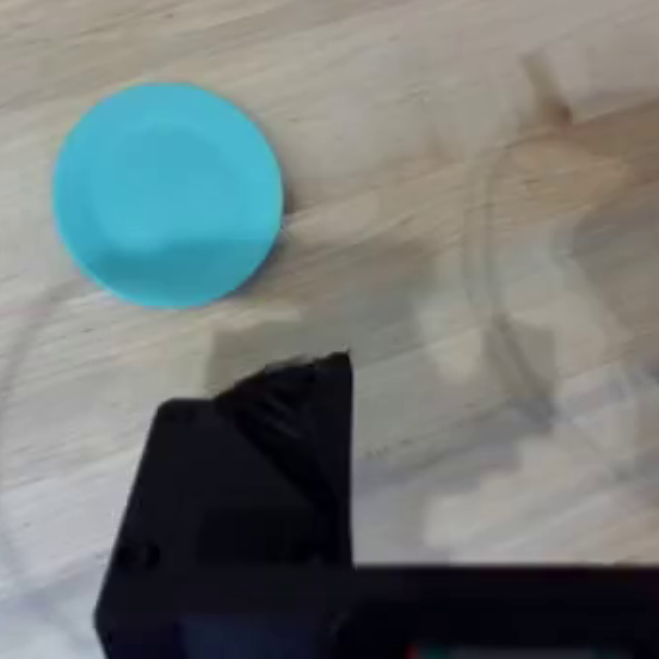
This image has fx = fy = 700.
To fit around the blue plate, the fingers should spread 114 mm.
The z-distance from the camera to the blue plate is 362 mm.
